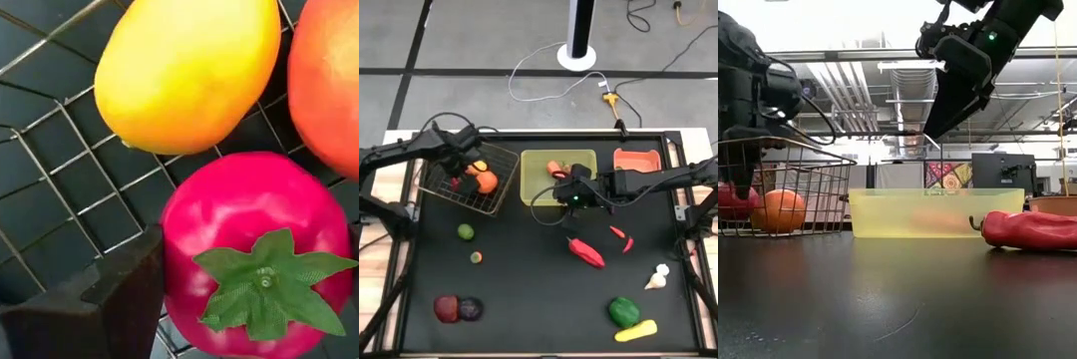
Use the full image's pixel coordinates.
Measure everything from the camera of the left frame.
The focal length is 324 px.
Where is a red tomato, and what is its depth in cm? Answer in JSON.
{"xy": [253, 253], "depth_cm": 8.8}
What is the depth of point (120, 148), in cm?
16.5
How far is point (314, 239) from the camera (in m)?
0.094
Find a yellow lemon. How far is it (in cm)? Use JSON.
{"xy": [190, 69], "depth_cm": 9.9}
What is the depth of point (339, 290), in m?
0.097
